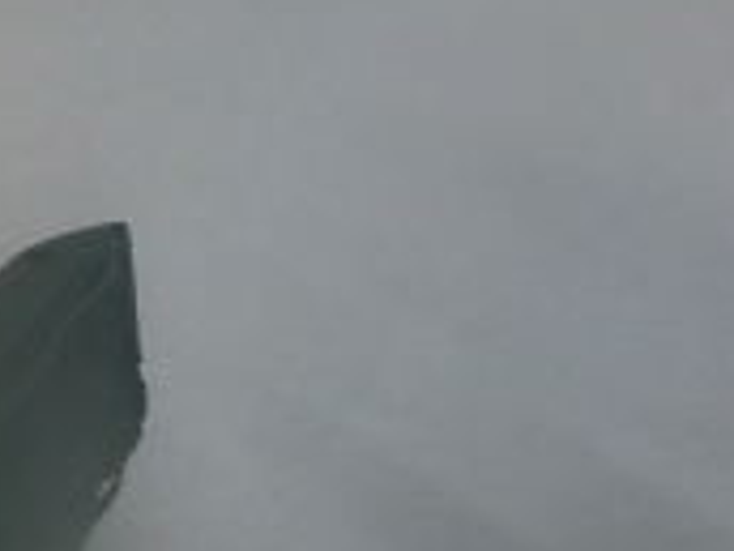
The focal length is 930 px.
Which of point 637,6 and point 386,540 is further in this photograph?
point 637,6

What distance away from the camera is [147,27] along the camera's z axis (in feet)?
0.657

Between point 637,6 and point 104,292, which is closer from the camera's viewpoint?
point 104,292

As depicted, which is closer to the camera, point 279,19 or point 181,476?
point 181,476

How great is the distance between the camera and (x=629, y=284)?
15.1cm

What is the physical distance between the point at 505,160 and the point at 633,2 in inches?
2.12

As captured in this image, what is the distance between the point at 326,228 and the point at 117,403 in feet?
0.258

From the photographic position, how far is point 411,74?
18.5 centimetres

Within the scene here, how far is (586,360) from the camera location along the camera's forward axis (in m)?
0.143

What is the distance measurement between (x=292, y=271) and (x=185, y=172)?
32 millimetres

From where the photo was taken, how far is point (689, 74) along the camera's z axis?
0.586ft

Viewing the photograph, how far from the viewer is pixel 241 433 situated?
0.141 metres

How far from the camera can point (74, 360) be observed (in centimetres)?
7.9

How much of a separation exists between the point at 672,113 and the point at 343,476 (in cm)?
9.3

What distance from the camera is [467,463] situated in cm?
13.5

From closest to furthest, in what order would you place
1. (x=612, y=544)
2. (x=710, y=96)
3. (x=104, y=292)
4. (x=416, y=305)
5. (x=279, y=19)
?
1. (x=104, y=292)
2. (x=612, y=544)
3. (x=416, y=305)
4. (x=710, y=96)
5. (x=279, y=19)

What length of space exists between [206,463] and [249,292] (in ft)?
0.100

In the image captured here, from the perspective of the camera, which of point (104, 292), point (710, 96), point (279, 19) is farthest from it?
point (279, 19)

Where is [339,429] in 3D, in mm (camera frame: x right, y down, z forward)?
(-4, 23, 140)

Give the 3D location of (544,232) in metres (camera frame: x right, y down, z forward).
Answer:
(0.030, -0.007, 0.158)

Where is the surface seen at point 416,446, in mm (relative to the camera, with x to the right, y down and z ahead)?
(7, 25, 137)

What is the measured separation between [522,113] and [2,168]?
0.100 meters

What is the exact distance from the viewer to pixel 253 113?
18.1 cm
